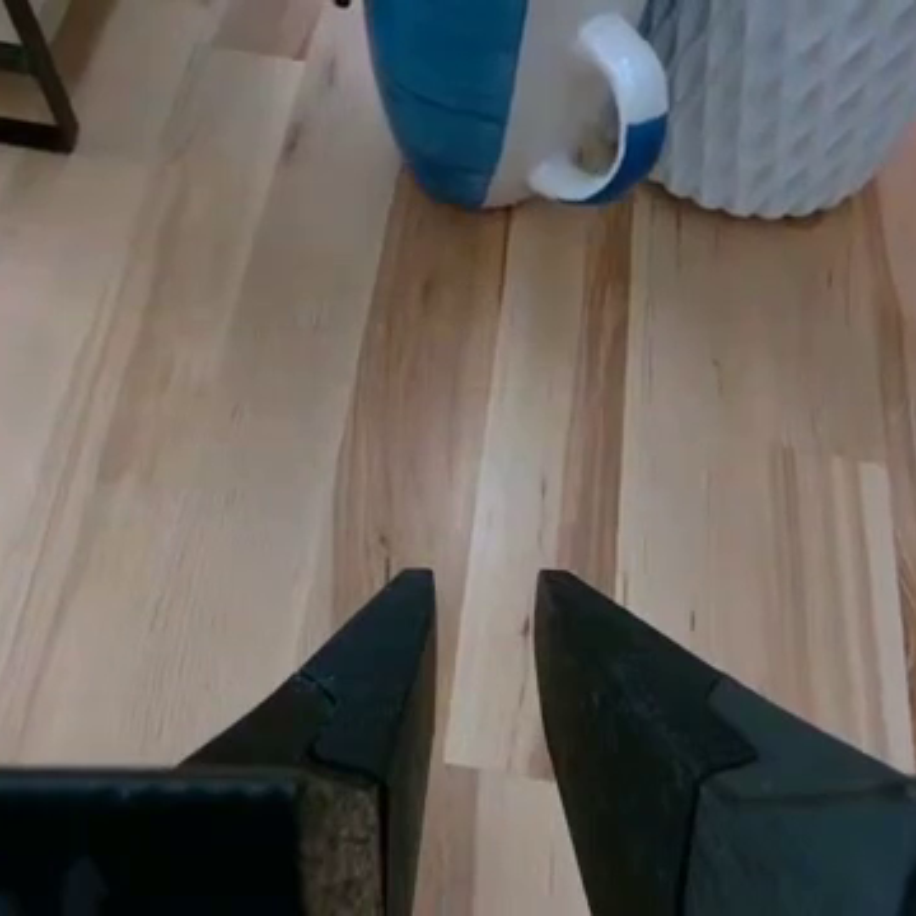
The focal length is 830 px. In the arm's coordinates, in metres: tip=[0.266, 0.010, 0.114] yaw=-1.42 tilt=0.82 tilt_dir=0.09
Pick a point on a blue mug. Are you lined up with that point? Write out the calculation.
Blue mug: pixel (507, 75)
Where the gripper would land if it went straight down: (433, 745)
Error right in the picture ≈ 0.016 m
Error up in the picture ≈ 0.158 m
Picture right, in the arm's axes = (cos(yaw), sin(yaw)) = (cos(-1.42), sin(-1.42)) = (0.150, -0.989)
Picture up, in the arm's axes = (-sin(yaw), cos(yaw)) = (0.989, 0.150)
Move = error right × picture right + error up × picture up = 0.016 × (0.150, -0.989) + 0.158 × (0.989, 0.150) = (0.159, 0.008) m
Goal = tip + move = (0.266, 0.010) + (0.159, 0.008) = (0.425, 0.018) m
Distance to move = √(0.159² + 0.008²) = 0.159 m
Lined up (within 0.02 m)? 0.159 ≥ 0.02, so no
